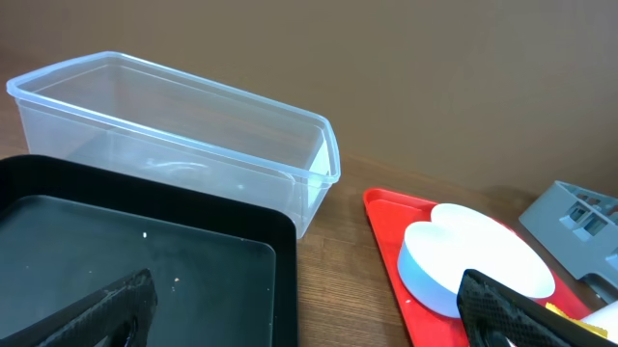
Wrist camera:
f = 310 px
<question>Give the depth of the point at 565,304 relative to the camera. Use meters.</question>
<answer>0.428m</answer>
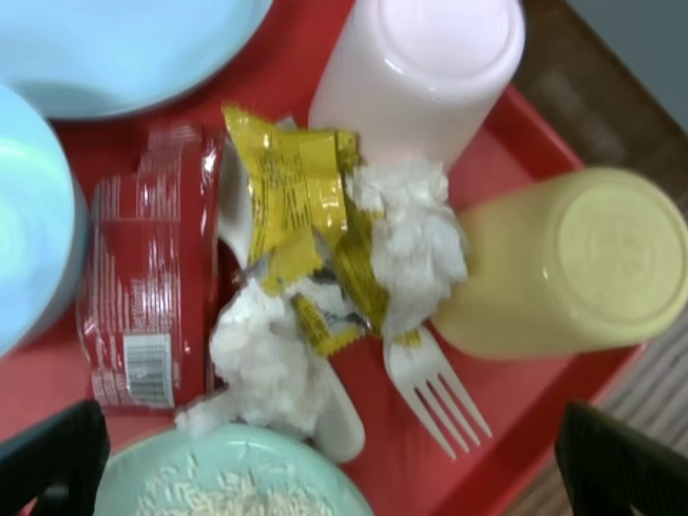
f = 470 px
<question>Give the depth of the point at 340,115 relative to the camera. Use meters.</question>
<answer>0.172m</answer>
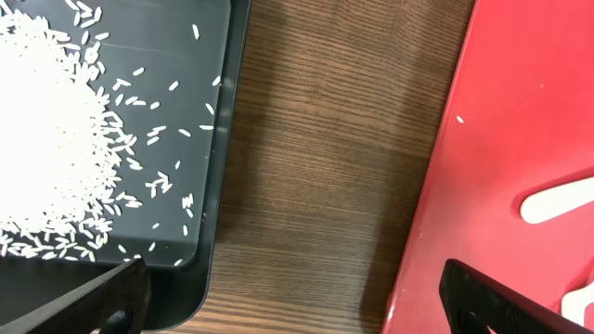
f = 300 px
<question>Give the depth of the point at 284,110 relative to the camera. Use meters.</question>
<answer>0.175m</answer>
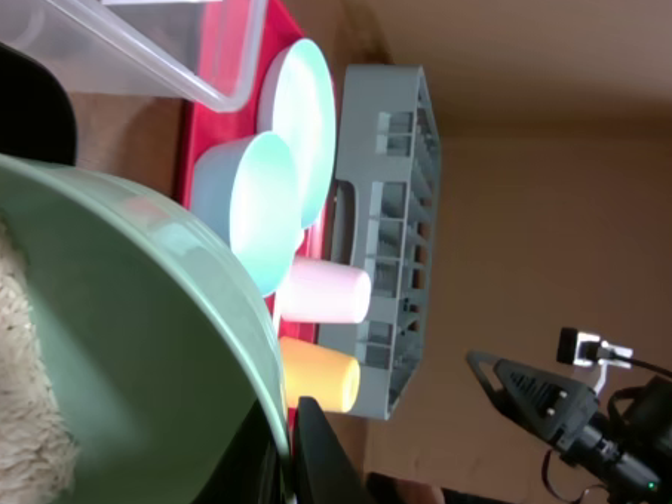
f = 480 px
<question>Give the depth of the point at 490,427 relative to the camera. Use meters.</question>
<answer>0.945m</answer>
